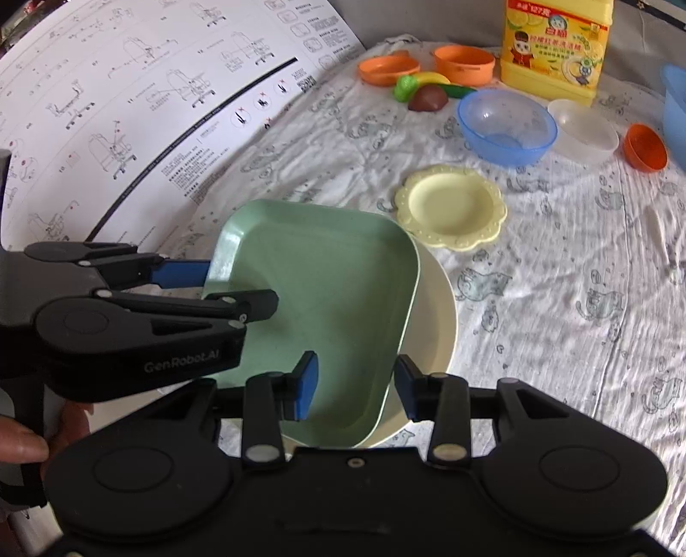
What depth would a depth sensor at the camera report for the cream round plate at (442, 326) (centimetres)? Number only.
19.8
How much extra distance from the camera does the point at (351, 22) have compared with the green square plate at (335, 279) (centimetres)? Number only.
33.9
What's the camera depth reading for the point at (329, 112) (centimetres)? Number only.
38.5
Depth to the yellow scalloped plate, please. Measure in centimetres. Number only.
26.8
